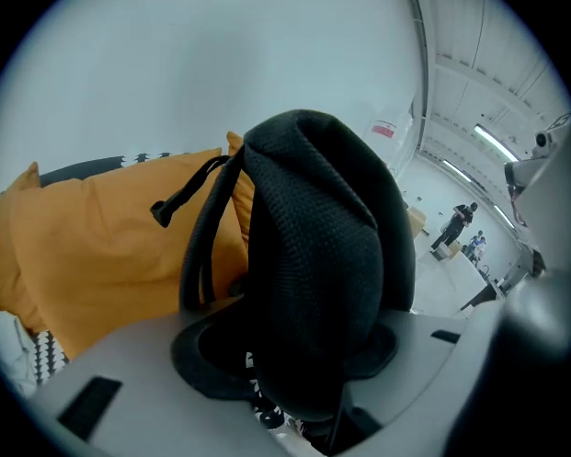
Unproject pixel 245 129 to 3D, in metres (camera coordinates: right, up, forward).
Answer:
(-0.151, 0.380, 0.456)

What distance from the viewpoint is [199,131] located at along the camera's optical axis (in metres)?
0.36

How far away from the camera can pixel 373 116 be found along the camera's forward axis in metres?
0.88

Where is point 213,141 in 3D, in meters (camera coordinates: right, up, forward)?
(-0.251, 0.307, 0.411)

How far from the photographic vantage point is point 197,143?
380 mm

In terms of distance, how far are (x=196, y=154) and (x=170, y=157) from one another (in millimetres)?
63

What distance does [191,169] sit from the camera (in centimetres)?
26.1

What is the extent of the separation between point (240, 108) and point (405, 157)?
5.60 meters

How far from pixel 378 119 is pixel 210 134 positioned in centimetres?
121.7

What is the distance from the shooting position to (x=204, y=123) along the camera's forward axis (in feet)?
1.17

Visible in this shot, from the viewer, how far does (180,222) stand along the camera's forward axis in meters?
0.22

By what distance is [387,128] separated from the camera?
2.557 feet

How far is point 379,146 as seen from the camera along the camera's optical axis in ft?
2.90

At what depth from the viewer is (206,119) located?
34.9cm

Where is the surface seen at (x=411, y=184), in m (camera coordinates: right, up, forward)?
(5.274, 1.874, 4.505)

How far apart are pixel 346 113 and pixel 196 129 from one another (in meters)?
0.89
